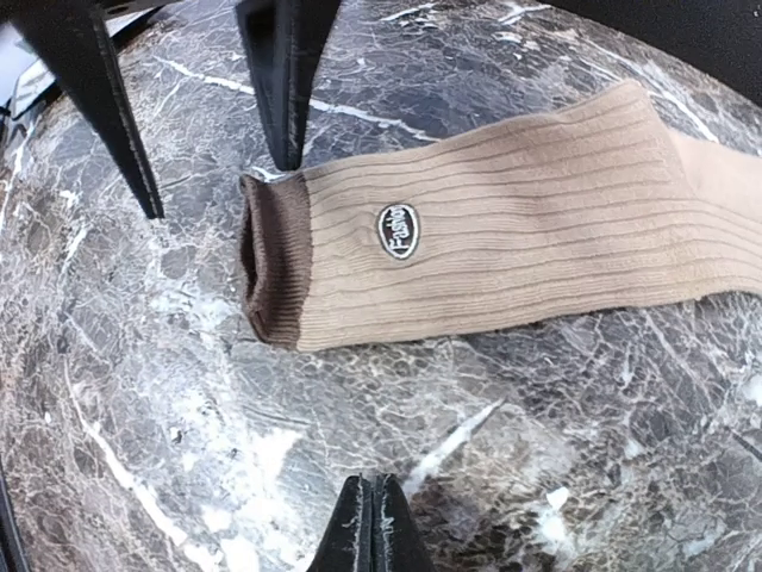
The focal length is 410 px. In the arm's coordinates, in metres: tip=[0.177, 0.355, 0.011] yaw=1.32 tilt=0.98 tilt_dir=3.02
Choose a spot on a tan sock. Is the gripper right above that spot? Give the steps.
Tan sock: pixel (578, 209)
Going straight down, the gripper lands at: (374, 494)
Offset right in the image ≈ 0.071 m
Offset up in the image ≈ 0.084 m
Image right, in the arm's axes = (cos(yaw), sin(yaw)) = (cos(1.32), sin(1.32)) = (0.248, 0.969)
Image up, in the arm's axes = (-sin(yaw), cos(yaw)) = (-0.969, 0.248)
Move = offset right × image right + offset up × image up = 0.071 × (0.248, 0.969) + 0.084 × (-0.969, 0.248) = (-0.064, 0.090) m
New position = tip + move = (0.177, 0.355) + (-0.064, 0.090) = (0.113, 0.445) m
Length of the move = √((-0.064)² + 0.090²) = 0.110 m
Lined up (within 0.02 m)? 0.110 ≥ 0.02, so no
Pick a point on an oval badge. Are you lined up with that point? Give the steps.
Oval badge: pixel (398, 221)
Going straight down, the gripper lands at: (374, 494)
Offset right in the image ≈ 0.009 m
Offset up in the image ≈ 0.087 m
Image right, in the arm's axes = (cos(yaw), sin(yaw)) = (cos(1.32), sin(1.32)) = (0.248, 0.969)
Image up, in the arm's axes = (-sin(yaw), cos(yaw)) = (-0.969, 0.248)
Move = offset right × image right + offset up × image up = 0.009 × (0.248, 0.969) + 0.087 × (-0.969, 0.248) = (-0.082, 0.030) m
New position = tip + move = (0.177, 0.355) + (-0.082, 0.030) = (0.095, 0.385) m
Length of the move = √((-0.082)² + 0.030²) = 0.087 m
Lined up (within 0.02 m)? 0.087 ≥ 0.02, so no
